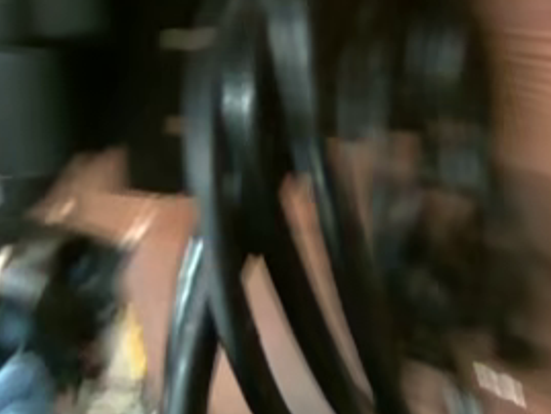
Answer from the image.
As seen in the photo, which lies farther from the camera: the surface at <523, 240> or the surface at <109, 230>?
[1] the surface at <523, 240> [2] the surface at <109, 230>
Answer: [2] the surface at <109, 230>
Say the depth of the surface at <89, 320>.
[1] 286.6 centimeters [2] 465.5 centimeters
Answer: [1] 286.6 centimeters
Guess how far the surface at <125, 5> is from the lens.
[1] 7.4 centimeters [2] 12.9 centimeters
Answer: [2] 12.9 centimeters
Identify the one closer to the camera: the surface at <72, 39> or the surface at <547, 72>.
[1] the surface at <72, 39> [2] the surface at <547, 72>
Answer: [1] the surface at <72, 39>
Give me the range from the camera to the surface at <545, 158>.
[1] 34.0 centimeters [2] 20.8 centimeters
Answer: [1] 34.0 centimeters
Measure how far the surface at <89, 320> and the surface at <523, 240> are from each other.
[1] 139.9 centimeters [2] 539.1 centimeters [3] 274.6 centimeters
Answer: [3] 274.6 centimeters
